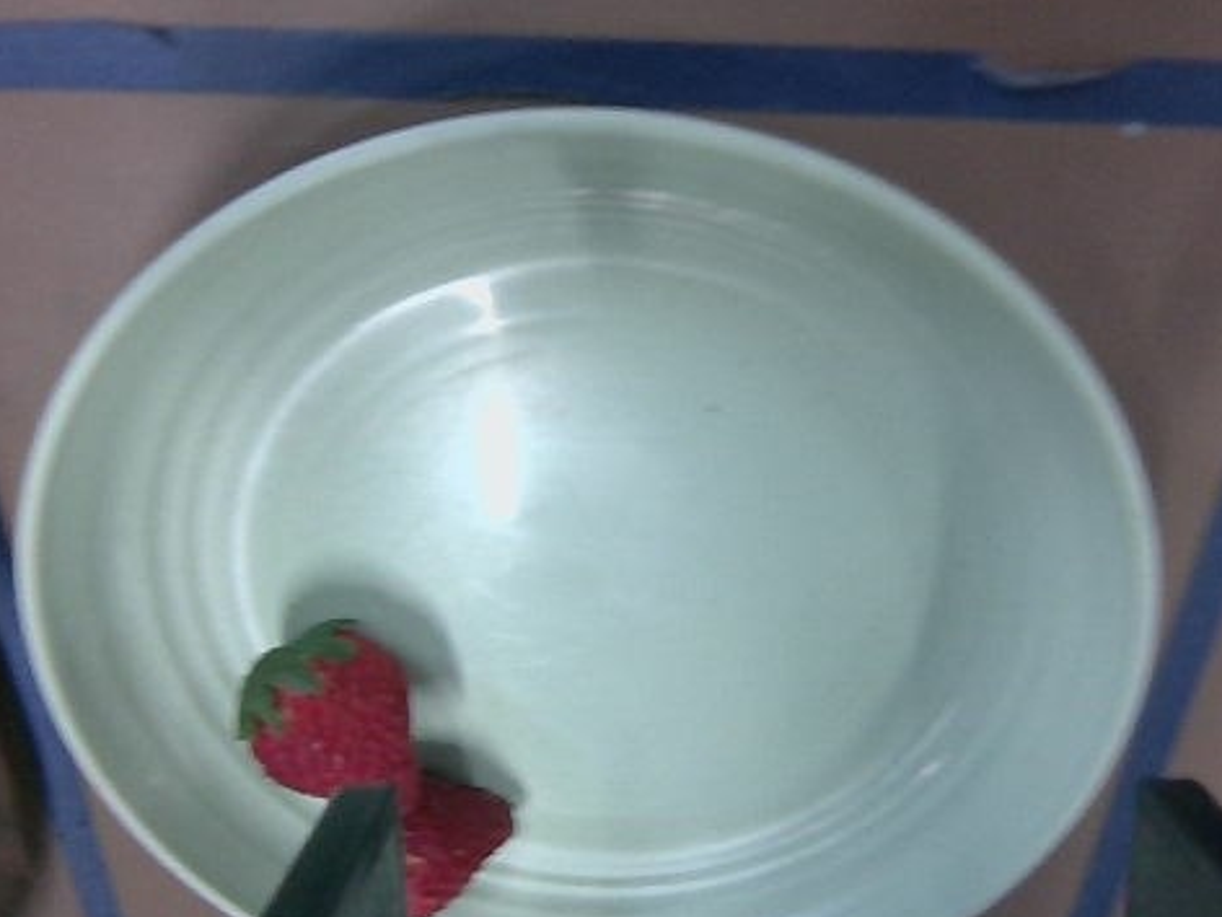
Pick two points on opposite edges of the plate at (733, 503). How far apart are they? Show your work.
Real size ≈ 19.1 cm
Edges: (19, 566), (1155, 566)
Size in pixels = 1155 - 19 = 1136 px
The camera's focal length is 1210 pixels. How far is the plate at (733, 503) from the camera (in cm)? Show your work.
Distance from the camera = focal length * real size / size in pixels = 1210 * 19.1 / 1136 = 20.3 cm
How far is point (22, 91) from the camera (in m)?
0.190
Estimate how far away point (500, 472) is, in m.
0.217
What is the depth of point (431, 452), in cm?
21.4
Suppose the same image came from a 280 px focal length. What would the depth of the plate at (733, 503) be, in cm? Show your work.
Distance from the camera = focal length * real size / size in pixels = 280 * 19.1 / 1136 = 4.7 cm
